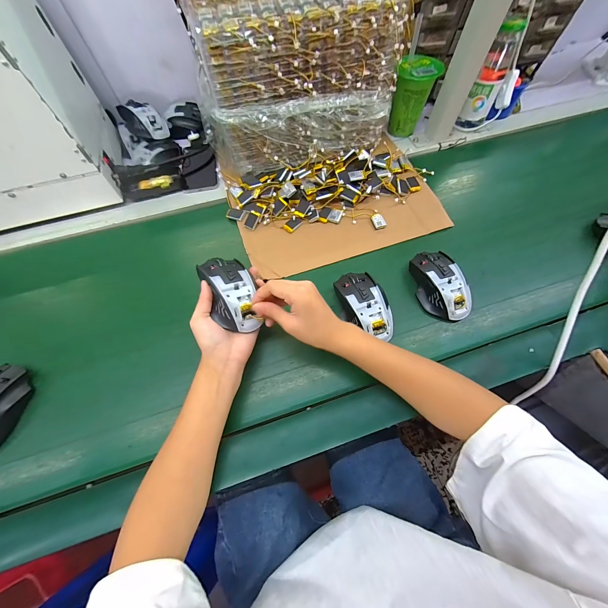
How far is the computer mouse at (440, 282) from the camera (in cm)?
40.2
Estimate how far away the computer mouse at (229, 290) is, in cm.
34.5
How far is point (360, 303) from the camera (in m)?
0.371
